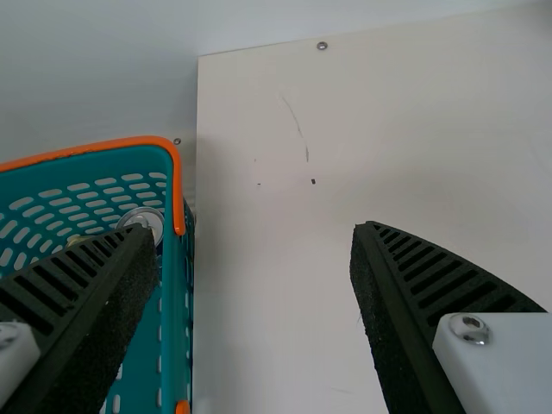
**Question:** What depth would a depth sensor at the camera report for the spot at pixel [486, 247], in inches? Round it. Digits only.
**Answer:** 12

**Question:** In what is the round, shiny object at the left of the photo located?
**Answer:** The round, shiny object is inside a teal perforated basket with an orange rim.

**Question:** Please compute the straight-line distance between the spot at pixel [461, 131] and the basket at [178, 185]. I need it in inches. Round it. Digits only.
**Answer:** 12

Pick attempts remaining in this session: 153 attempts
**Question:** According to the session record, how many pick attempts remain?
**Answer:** 153 attempts

**Question:** Please report the distance between the lens and the spot at pixel [517, 152]. I need it in inches. Round it. Digits only.
**Answer:** 14

**Question:** Checking: how far is the basket at [178, 185] from my camera right now, in inches? Round it. Digits only.
**Answer:** 12

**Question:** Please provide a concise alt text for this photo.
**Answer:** Two dark ribbed gripper fingers extend over a pale surface beside a teal basket with an orange rim.

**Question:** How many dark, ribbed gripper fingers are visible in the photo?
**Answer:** Two dark, ribbed gripper fingers are visible.

